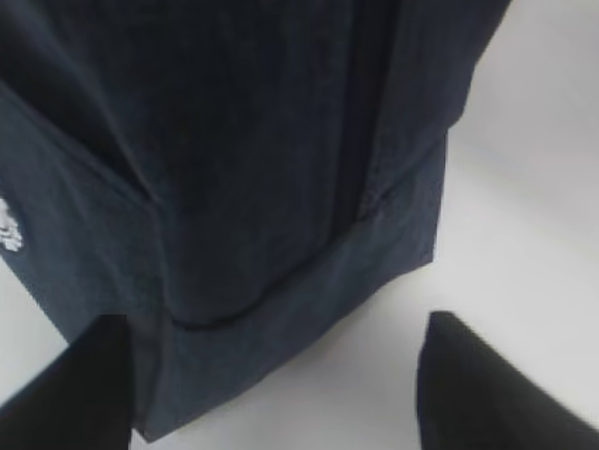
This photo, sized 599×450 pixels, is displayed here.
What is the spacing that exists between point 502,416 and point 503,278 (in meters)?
0.12

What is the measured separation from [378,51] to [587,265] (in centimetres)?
13.2

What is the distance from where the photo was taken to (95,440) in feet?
0.32

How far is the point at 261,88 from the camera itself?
8.7 cm

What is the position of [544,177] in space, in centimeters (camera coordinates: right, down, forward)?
(7.4, -1.5, 21.5)

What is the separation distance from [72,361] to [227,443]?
99 millimetres

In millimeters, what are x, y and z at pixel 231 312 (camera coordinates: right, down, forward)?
(-12, 15, 121)

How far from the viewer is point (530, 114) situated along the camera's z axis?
0.22 meters

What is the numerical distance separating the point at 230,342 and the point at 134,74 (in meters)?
0.07

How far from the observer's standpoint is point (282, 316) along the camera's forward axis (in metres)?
0.14

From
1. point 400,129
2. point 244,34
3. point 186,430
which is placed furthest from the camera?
point 186,430

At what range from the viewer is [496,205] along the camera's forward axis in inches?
8.35

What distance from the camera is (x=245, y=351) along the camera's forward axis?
0.14 meters

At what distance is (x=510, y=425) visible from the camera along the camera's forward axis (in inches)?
3.32

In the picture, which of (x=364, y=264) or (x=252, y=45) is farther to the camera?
(x=364, y=264)

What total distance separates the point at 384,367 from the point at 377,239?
2.42 inches

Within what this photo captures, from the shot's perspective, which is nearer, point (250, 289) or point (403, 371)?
point (250, 289)

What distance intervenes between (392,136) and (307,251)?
0.03 metres

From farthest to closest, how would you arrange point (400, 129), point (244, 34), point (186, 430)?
point (186, 430) > point (400, 129) > point (244, 34)

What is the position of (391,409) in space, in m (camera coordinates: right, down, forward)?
(0.024, 0.049, 0.191)

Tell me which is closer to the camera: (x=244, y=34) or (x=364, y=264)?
(x=244, y=34)

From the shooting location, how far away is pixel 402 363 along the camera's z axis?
0.20 metres

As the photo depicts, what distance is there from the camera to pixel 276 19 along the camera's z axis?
3.18 inches
